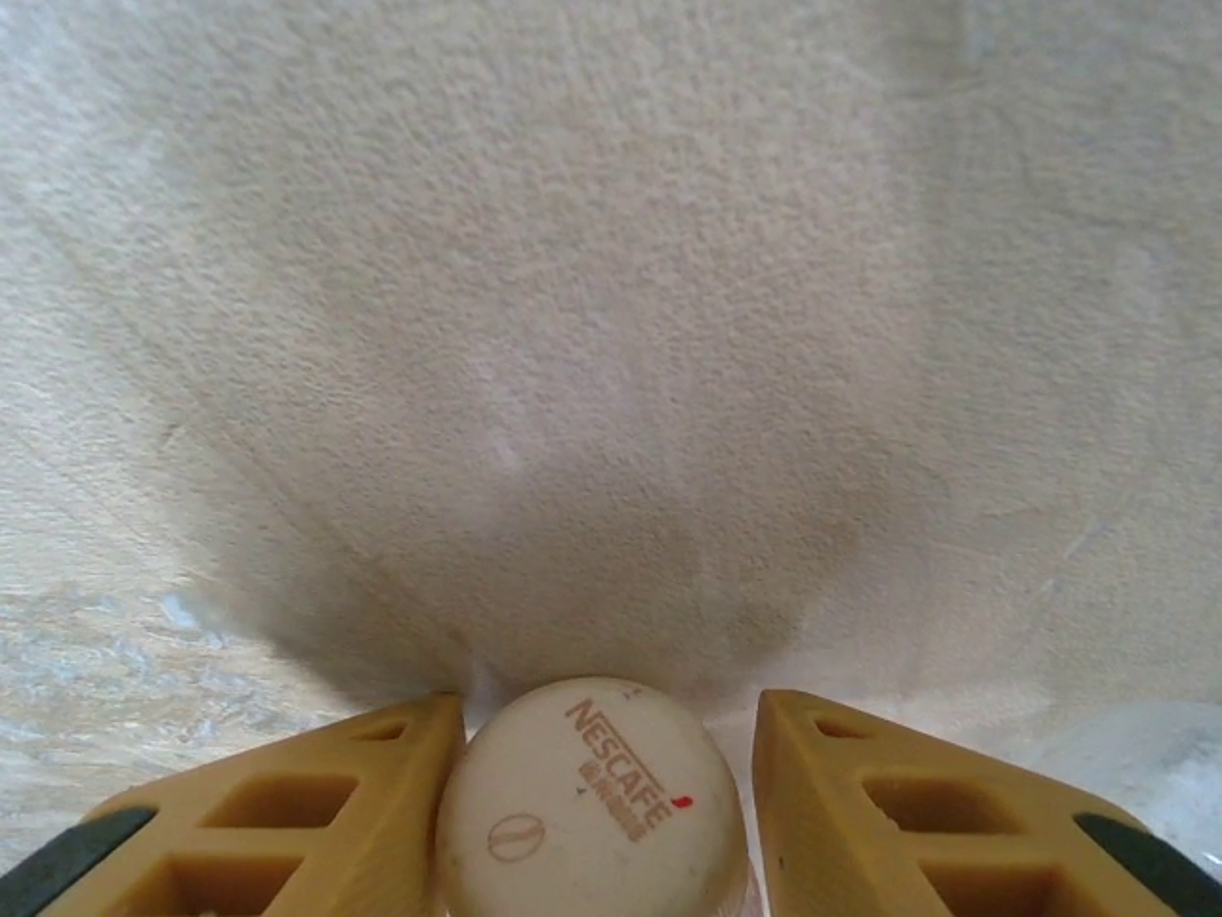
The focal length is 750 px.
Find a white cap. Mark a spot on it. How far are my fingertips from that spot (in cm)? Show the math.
Where the fingertips would meet: at (612, 725), depth: about 9.4 cm
White cap: at (592, 801), depth: about 6.7 cm
Ahead = object depth - fingertip depth = 6.7 - 9.4 = -2.7 cm
Right of the fingertips: about -0.2 cm
Down from the fingertips: about -0.3 cm
Total distance = sqrt(ahead^2 + right^2 + down^2) = sqrt((-2.7)^2 + (-0.2)^2 + (-0.3)^2) = 2.7 cm
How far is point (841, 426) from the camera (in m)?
0.058
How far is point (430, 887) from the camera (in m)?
0.076
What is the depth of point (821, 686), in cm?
9.3
